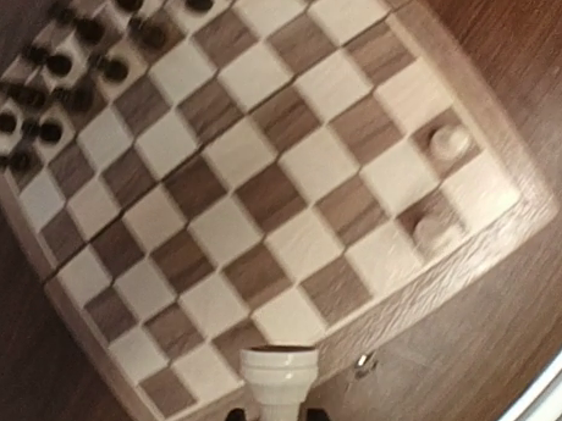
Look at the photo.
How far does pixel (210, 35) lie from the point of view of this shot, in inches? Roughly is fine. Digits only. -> 8
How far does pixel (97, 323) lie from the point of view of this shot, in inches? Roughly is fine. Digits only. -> 9
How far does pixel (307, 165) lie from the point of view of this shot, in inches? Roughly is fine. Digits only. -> 8
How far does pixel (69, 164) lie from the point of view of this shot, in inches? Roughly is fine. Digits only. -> 9
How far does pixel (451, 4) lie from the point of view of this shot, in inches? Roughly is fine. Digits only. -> 9
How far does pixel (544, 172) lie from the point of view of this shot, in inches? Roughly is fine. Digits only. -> 8
